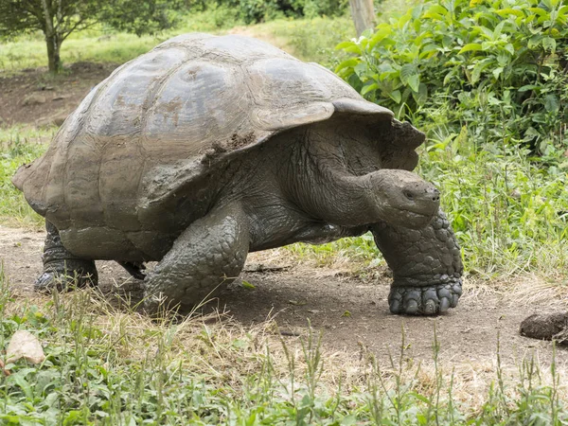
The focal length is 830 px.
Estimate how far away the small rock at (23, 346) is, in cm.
304.9
